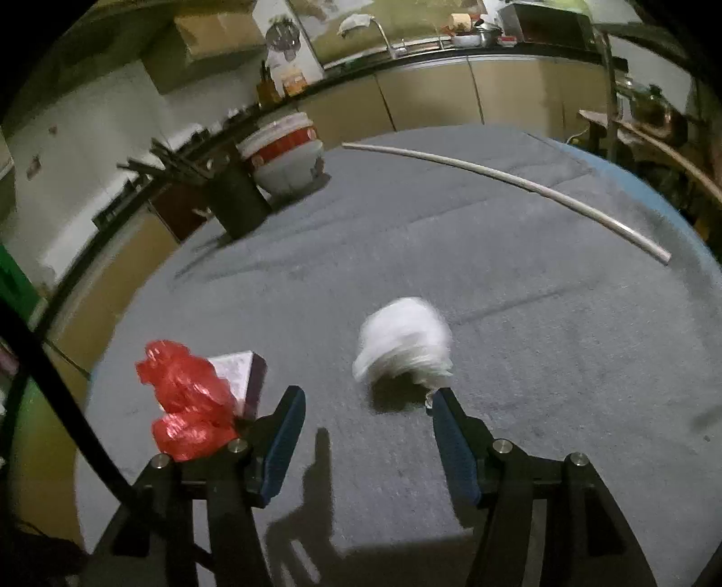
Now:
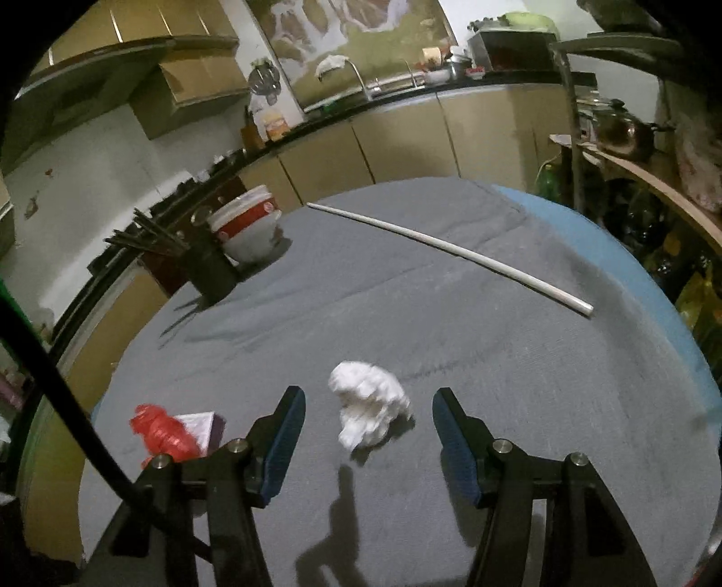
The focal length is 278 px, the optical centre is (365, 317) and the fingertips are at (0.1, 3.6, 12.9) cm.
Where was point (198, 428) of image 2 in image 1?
[231, 374]
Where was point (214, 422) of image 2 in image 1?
[253, 365]
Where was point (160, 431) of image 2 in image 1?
[180, 379]
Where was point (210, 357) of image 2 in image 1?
[240, 290]
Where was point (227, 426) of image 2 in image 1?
[269, 372]
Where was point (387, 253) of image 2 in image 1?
[446, 185]
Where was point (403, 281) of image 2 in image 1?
[465, 212]
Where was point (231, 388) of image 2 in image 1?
[273, 323]
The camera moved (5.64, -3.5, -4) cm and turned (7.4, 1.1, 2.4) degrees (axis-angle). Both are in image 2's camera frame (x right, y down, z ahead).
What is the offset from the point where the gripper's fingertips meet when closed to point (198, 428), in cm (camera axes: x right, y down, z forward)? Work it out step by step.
Same point in image 1: (231, 374)
Lens distortion: too large to triangulate
Depth by eye ≈ 20.5 cm
Right of the camera ≈ -15.2 cm
Down from the camera ≈ 10.1 cm
Offset = (right, down, depth) - fingertips = (-15.2, 10.1, 20.5) - (0.1, 3.6, 12.9) = (-15.3, 6.5, 7.6) cm
Would closing now pinch that exact spot? no
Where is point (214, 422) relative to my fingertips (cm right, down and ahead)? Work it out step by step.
Same point in image 1: (253, 365)
Lens distortion: too large to triangulate
Depth by eye ≈ 20.8 cm
Right of the camera ≈ -13.4 cm
Down from the camera ≈ 9.3 cm
Offset = (right, down, depth) - fingertips = (-13.4, 9.3, 20.8) - (0.1, 3.6, 12.9) = (-13.5, 5.7, 7.9) cm
Would closing now pinch that exact spot? no
